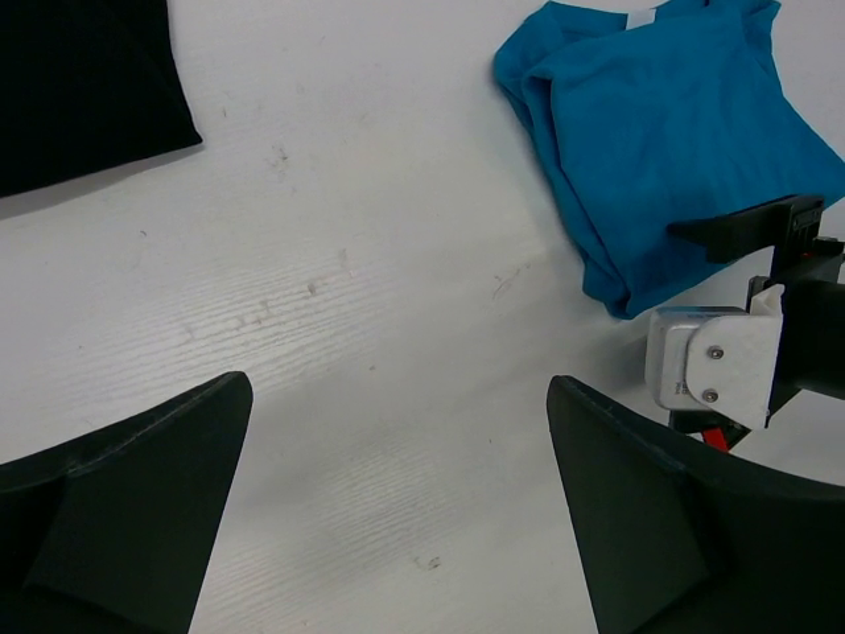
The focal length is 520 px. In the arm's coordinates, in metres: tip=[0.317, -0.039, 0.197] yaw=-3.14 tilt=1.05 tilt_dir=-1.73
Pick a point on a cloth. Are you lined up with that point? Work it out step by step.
Cloth: pixel (662, 124)
Spot straight below the gripper: (332, 394)
Offset right in the picture ~ 0.219 m
Offset up in the picture ~ 0.188 m
Picture right, in the arm's axes = (cos(yaw), sin(yaw)) = (cos(-3.14), sin(-3.14)) = (-1.000, -0.002)
Picture up, in the arm's axes = (-sin(yaw), cos(yaw)) = (0.002, -1.000)
Move = offset right * picture right + offset up * picture up = 0.219 * (-1.000, -0.002) + 0.188 * (0.002, -1.000) = (-0.219, -0.188) m
New position = tip + move = (0.317, -0.039) + (-0.219, -0.188) = (0.098, -0.227) m
Distance to move = sqrt((-0.219)**2 + (-0.188)**2) = 0.289 m
Lined up (within 0.02 m)? 0.289 >= 0.02, so no
